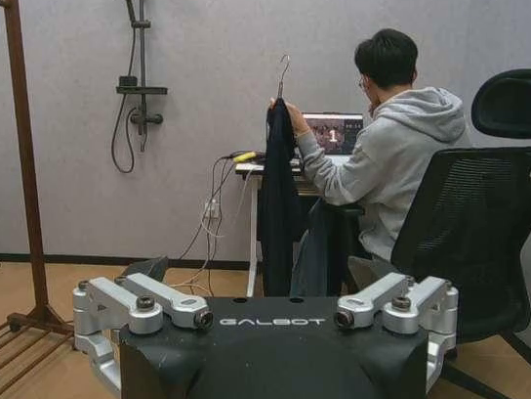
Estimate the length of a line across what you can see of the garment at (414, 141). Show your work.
Real size ≈ 49.2 cm
Edges: (337, 204), (461, 104)
Size in the image = √((461 - 337)² + (204 - 104)²) = 159 px
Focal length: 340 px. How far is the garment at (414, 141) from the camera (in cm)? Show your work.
Depth = focal length × real size / size in the image = 340 × 49.2 / 159 = 105.2 cm
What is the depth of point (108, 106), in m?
2.070
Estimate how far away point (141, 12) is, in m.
1.929
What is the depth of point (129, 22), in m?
1.980
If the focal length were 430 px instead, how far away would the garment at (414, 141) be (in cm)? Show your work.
Depth = focal length × real size / size in the image = 430 × 49.2 / 159 = 133.1 cm
